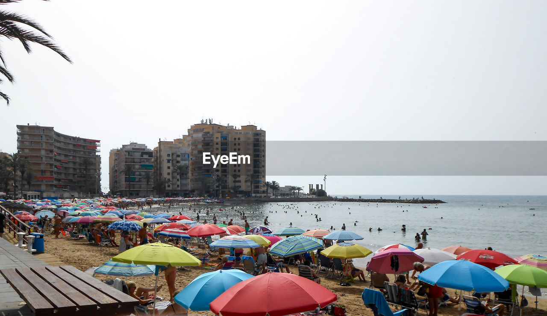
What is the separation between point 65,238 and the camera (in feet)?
78.2

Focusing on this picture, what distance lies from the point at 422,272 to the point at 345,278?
4850mm

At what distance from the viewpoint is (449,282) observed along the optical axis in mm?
7648

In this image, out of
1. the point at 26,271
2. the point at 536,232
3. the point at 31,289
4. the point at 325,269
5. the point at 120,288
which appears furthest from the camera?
the point at 536,232

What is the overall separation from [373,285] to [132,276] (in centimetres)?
805

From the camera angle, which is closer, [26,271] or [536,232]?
[26,271]

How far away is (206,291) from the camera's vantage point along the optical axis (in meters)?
6.34

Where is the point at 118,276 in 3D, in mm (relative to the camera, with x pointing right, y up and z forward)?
(-4577, -3504, 11500)

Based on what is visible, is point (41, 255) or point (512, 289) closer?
point (512, 289)

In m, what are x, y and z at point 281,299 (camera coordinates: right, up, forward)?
(0.10, -1.77, 4.88)

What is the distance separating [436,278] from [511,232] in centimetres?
4892

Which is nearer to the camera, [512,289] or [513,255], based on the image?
[512,289]

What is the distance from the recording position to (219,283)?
6.39m

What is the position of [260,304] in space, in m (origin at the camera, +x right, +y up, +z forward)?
(-0.17, -1.81, 4.82)

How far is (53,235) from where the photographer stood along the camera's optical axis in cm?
2500

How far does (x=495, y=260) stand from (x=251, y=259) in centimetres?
756

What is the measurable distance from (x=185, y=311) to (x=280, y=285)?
140 inches

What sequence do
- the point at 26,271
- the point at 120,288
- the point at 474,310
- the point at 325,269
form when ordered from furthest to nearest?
the point at 325,269
the point at 474,310
the point at 120,288
the point at 26,271

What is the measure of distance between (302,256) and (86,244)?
12.5 metres

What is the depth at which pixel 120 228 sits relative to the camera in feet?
59.5

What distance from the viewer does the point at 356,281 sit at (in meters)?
14.8

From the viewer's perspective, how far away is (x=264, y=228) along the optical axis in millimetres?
19188

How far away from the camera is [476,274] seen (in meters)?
7.68
